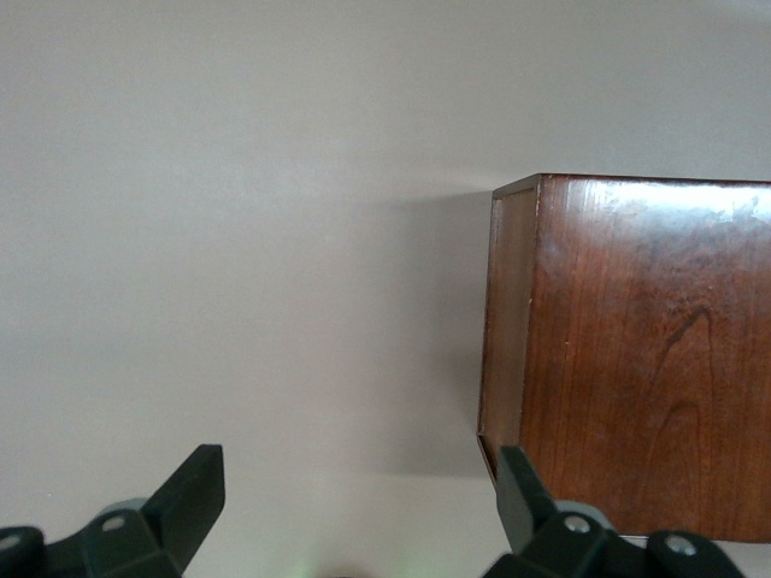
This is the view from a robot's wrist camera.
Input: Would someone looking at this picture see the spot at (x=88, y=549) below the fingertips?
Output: yes
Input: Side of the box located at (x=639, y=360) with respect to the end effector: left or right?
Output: right
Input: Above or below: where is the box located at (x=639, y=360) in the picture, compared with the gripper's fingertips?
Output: above
